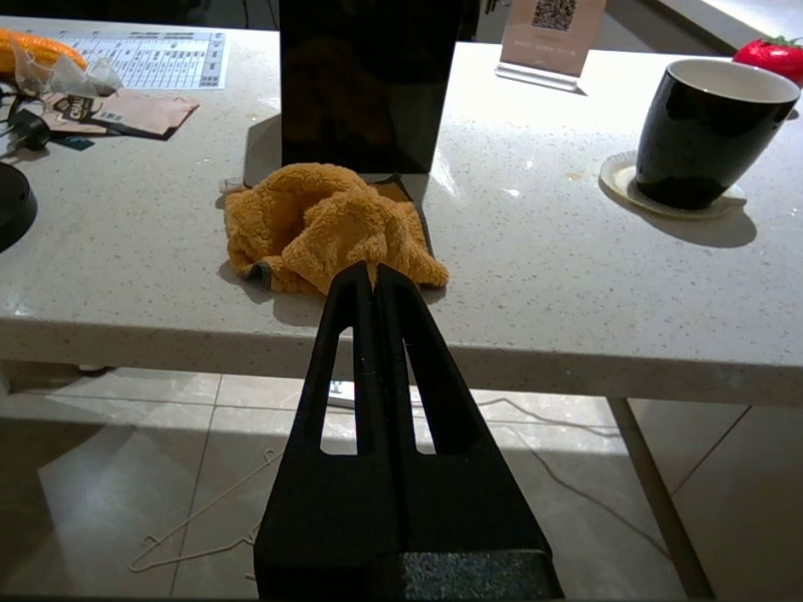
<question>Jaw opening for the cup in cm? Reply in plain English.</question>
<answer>The breadth of the cup is about 8.5 centimeters.</answer>
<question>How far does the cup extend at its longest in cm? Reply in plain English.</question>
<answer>The actual length of the cup is close to 12.1 centimeters.</answer>
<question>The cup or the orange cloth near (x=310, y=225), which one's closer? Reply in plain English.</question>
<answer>Between the cup and the orange cloth near (x=310, y=225), the nearer to the camera turns out to be the orange cloth.</answer>
